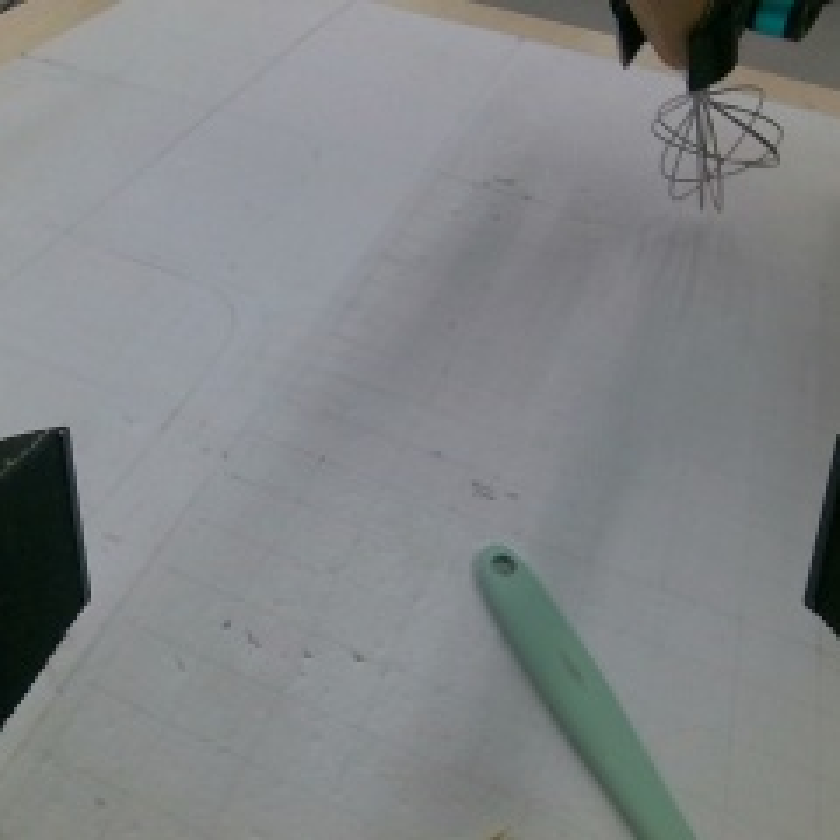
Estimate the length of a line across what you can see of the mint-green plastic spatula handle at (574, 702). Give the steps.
Actual span ≈ 1.7 cm
Opposite edges: (554, 716), (604, 684)
Apparent span = sqrt((604 - 554)^2 + (716 - 684)^2) = 59 px
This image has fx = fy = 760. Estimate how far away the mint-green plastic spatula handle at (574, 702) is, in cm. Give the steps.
Distance from the camera = focal length * actual span / apparent span = 760 * 1.7 / 59 = 21.9 cm
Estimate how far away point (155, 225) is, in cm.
34.7
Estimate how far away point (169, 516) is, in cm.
24.6
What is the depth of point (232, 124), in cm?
41.1
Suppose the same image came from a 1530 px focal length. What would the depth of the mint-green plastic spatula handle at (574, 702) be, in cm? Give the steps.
Distance from the camera = focal length * actual span / apparent span = 1530 * 1.7 / 59 = 44.1 cm
